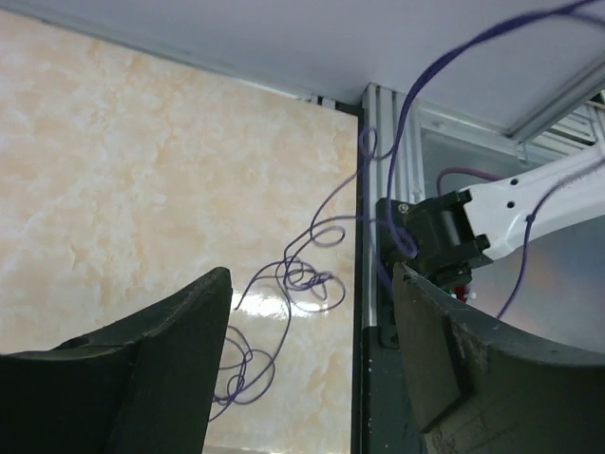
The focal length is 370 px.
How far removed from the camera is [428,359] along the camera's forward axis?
3.90 inches

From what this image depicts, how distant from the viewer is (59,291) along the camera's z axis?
0.355 metres

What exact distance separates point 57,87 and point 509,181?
504mm

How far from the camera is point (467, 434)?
0.075m

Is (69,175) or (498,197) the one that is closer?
(498,197)

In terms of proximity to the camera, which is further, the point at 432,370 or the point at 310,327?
the point at 310,327

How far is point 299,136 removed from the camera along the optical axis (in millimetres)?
522

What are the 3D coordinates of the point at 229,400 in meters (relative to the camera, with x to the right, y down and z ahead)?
(-0.072, 0.170, 0.363)

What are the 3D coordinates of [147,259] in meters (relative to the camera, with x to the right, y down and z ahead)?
(-0.163, 0.035, 0.392)

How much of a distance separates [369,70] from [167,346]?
0.586 metres

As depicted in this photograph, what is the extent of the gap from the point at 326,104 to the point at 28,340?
1.580 feet

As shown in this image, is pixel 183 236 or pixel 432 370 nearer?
pixel 432 370

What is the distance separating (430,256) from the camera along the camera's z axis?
1.153 ft

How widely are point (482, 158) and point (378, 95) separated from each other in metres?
0.206

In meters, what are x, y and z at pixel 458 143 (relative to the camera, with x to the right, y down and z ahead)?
(0.262, -0.140, 0.618)

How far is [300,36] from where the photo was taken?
0.538 m

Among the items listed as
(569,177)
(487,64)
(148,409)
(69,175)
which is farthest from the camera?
(487,64)

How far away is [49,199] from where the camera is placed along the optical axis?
38.6cm

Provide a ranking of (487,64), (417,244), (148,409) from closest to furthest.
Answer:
(148,409)
(417,244)
(487,64)

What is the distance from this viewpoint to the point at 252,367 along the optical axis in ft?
1.251

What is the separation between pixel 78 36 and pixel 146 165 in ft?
0.683

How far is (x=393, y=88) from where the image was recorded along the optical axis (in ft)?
2.020

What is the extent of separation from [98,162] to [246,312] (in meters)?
0.236
